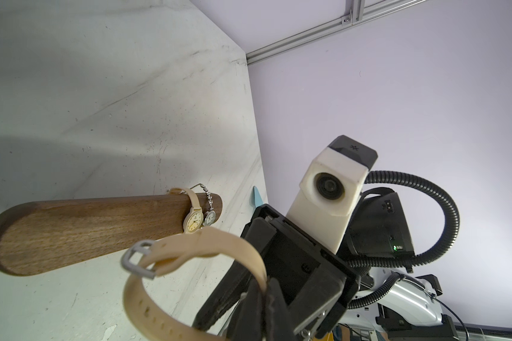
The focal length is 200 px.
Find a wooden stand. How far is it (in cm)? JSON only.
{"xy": [42, 236], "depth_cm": 14.7}
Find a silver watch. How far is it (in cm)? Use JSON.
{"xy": [209, 215], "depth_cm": 31.8}
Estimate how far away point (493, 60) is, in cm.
57.5
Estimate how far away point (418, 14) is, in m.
0.619
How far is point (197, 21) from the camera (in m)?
0.492
